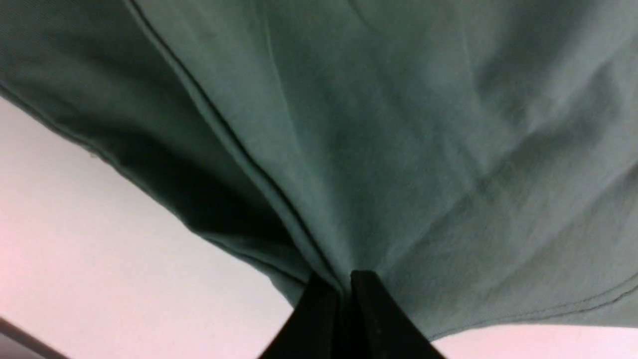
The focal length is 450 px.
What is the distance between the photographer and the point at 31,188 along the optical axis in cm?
19.8

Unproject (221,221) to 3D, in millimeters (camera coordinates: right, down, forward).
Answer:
(-40, 13, 170)

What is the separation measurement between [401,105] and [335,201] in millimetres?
44

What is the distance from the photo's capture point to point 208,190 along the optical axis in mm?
170

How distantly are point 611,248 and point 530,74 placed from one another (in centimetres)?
8.1

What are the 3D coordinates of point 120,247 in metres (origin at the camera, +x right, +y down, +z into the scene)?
(-0.092, 0.026, 0.201)

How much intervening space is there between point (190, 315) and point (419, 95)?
5.44 inches

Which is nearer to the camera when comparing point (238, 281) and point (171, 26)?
point (171, 26)

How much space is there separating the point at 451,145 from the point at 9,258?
0.649 feet

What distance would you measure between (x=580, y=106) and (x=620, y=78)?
0.060 ft

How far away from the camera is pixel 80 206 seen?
0.651ft

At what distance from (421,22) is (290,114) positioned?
58mm

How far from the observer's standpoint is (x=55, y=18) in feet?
0.512

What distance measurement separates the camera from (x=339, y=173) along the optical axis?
0.173m

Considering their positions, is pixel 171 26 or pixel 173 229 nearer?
pixel 171 26

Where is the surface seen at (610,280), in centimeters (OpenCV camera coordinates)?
(11.9, 4.0, 19.2)

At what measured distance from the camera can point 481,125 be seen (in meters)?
0.173

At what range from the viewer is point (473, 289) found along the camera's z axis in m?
0.185

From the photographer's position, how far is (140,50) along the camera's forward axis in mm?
160

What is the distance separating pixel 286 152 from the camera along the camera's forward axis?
0.555 ft
